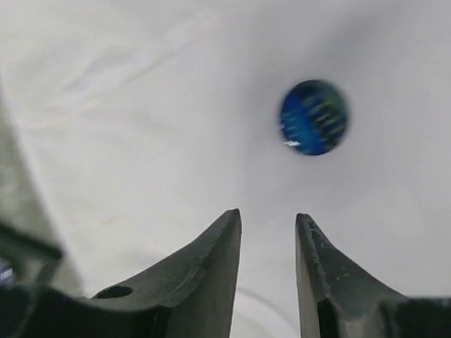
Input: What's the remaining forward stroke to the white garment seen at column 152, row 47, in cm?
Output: 11 centimetres
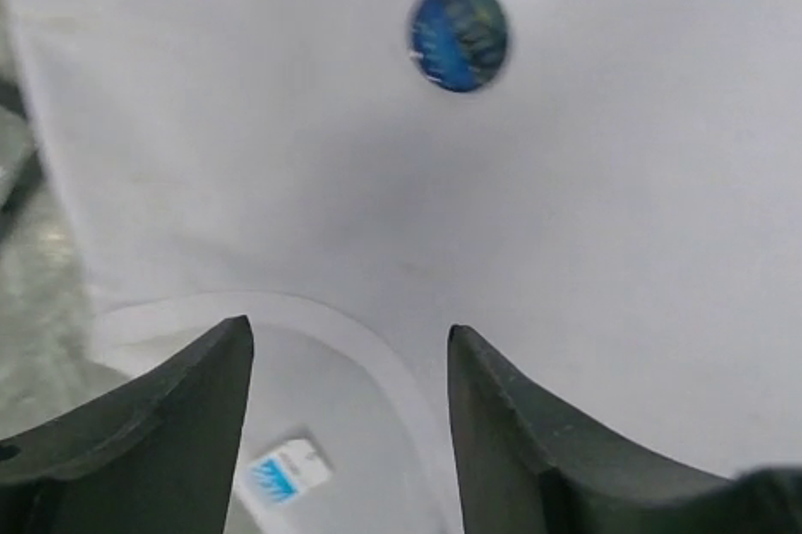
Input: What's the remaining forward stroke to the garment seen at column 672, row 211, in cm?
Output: 12 centimetres
